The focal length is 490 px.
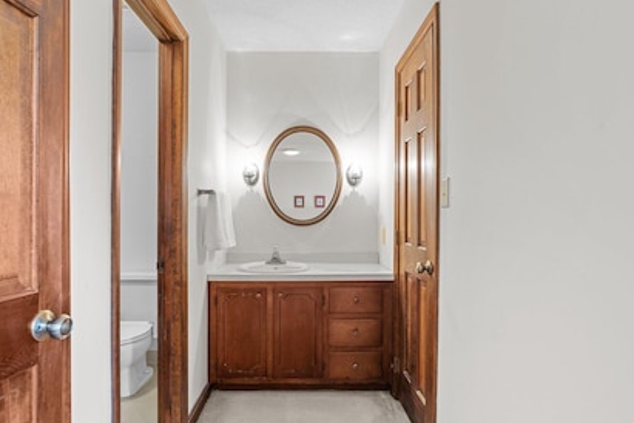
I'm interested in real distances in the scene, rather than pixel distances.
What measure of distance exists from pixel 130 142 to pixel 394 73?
7.01 feet

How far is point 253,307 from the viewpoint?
3135 mm

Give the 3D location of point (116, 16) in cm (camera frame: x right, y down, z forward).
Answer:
(-66, -64, 159)

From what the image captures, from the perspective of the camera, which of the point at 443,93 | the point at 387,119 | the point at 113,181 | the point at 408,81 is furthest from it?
the point at 387,119

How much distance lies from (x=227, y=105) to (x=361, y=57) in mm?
1083

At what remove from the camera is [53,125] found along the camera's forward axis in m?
1.06

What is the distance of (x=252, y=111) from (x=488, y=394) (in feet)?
8.97

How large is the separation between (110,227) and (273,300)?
173cm

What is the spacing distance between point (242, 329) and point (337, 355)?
2.06ft

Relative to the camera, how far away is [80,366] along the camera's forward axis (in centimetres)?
133

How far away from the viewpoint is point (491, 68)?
1.61 m

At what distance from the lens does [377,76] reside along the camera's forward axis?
3.76 metres

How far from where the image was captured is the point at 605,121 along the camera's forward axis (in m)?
0.99

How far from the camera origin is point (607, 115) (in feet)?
3.23

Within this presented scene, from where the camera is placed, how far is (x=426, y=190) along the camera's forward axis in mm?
2436

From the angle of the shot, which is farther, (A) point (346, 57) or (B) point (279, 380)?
(A) point (346, 57)

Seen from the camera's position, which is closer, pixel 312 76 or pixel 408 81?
pixel 408 81

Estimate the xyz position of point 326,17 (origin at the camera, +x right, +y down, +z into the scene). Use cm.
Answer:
(6, -123, 312)

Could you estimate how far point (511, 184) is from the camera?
145cm

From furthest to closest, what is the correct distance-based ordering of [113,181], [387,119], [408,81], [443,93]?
[387,119], [408,81], [443,93], [113,181]

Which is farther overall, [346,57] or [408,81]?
[346,57]

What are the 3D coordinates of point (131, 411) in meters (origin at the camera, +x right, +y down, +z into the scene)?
(-1.06, 1.14, 2.78)

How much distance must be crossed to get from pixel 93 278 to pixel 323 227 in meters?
2.46
